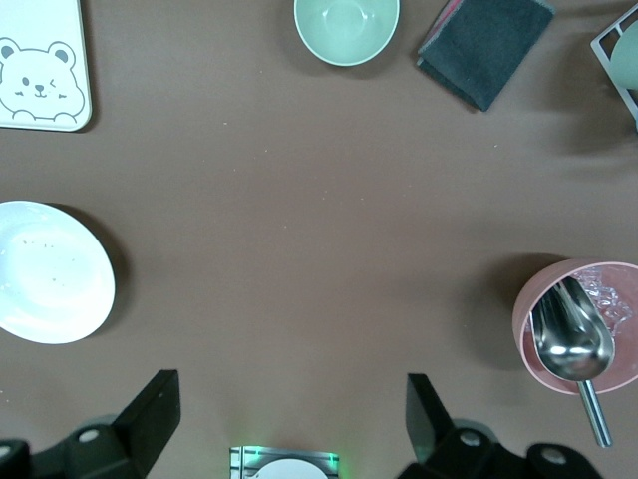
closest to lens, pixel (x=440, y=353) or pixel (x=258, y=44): pixel (x=258, y=44)
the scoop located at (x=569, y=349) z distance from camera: 21.3in
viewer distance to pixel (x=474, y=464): 3.7in
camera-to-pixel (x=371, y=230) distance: 22.4in
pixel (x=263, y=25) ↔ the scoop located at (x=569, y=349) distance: 23.9in
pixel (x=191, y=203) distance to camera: 22.1in
